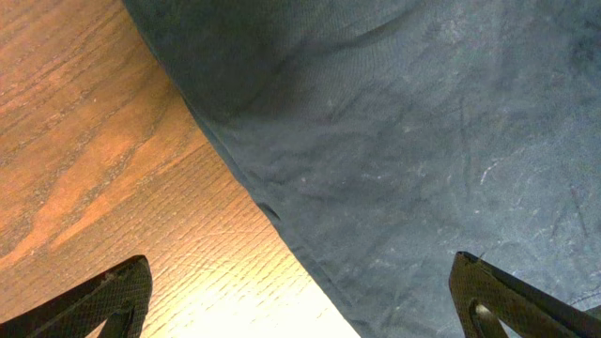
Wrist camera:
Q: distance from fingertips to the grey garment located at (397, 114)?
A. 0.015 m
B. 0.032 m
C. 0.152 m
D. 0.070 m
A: C
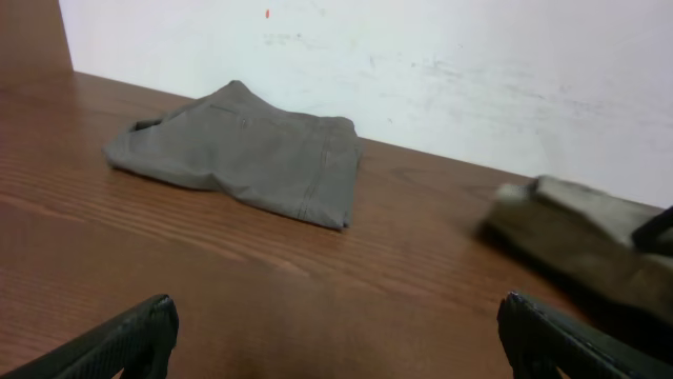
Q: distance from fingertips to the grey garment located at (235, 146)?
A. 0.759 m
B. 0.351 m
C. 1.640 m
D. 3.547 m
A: B
